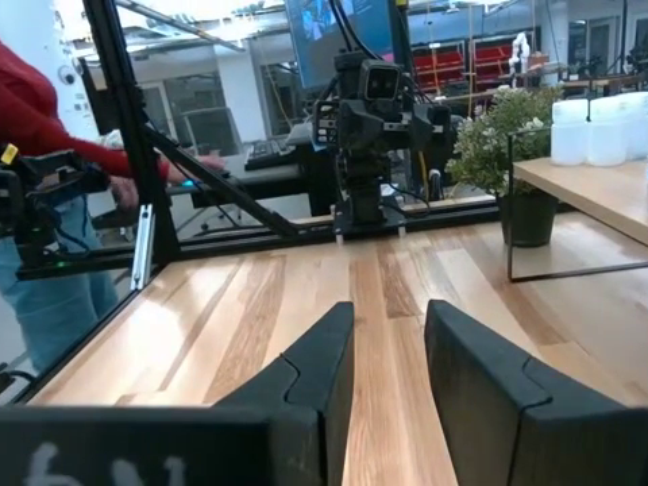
does point (493, 33) exceed 310 centimetres in distance from the camera
(yes/no) -> yes
point (462, 396) or point (216, 107) nearer to camera -> point (462, 396)
Who's closer to the camera, point (477, 51) or point (355, 228)? -> point (355, 228)
Compute the depth of point (296, 284) in camera coordinates. -> 63.4 centimetres
